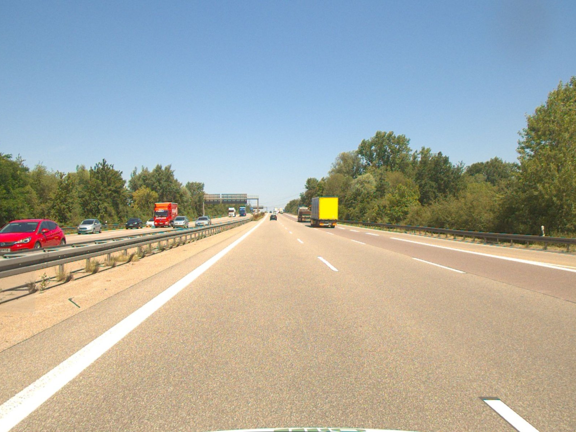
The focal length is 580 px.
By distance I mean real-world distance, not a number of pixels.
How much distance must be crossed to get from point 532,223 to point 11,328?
120ft

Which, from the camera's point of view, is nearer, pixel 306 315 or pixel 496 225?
pixel 306 315

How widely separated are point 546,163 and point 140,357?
36950mm

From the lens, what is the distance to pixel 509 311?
9.75m

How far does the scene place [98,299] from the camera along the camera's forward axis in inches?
419

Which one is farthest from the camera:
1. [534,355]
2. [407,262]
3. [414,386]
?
[407,262]

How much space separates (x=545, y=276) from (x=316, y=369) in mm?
11940

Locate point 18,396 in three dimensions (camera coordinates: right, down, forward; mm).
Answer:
(-2282, 1455, 4941)

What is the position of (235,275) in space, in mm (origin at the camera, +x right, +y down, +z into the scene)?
(-1346, 1473, 15022)

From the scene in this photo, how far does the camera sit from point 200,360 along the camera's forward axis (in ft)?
20.4

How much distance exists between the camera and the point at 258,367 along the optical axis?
5.96m

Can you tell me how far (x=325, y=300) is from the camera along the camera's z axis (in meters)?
10.8

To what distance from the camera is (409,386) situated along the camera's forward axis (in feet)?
17.6

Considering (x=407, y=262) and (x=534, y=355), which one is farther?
(x=407, y=262)

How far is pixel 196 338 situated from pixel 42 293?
561cm

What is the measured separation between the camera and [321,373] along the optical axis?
227 inches

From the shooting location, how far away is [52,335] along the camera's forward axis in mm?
7413

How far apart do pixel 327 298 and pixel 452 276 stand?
6.05 metres

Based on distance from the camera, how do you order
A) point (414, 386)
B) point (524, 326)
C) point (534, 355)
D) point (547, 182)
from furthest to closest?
point (547, 182) > point (524, 326) > point (534, 355) > point (414, 386)

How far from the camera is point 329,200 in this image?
78038 mm

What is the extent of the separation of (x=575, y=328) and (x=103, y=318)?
6914 millimetres

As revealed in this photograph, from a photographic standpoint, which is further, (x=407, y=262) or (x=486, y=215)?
(x=486, y=215)

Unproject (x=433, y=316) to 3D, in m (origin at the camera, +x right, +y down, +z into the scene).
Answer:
(2.31, 1.52, 9.21)
